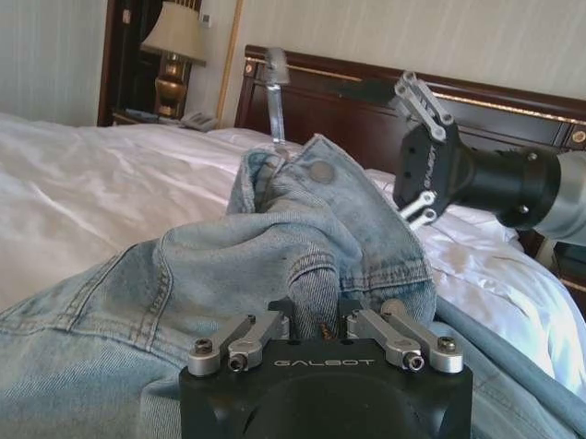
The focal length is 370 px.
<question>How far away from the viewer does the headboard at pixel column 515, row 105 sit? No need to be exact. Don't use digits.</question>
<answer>one hundred sixty-five centimetres</answer>
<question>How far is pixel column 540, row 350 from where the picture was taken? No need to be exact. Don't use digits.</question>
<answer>seventy centimetres</answer>
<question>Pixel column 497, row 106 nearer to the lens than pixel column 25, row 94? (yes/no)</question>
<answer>yes</answer>
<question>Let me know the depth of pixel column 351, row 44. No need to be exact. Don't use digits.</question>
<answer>two hundred ten centimetres</answer>
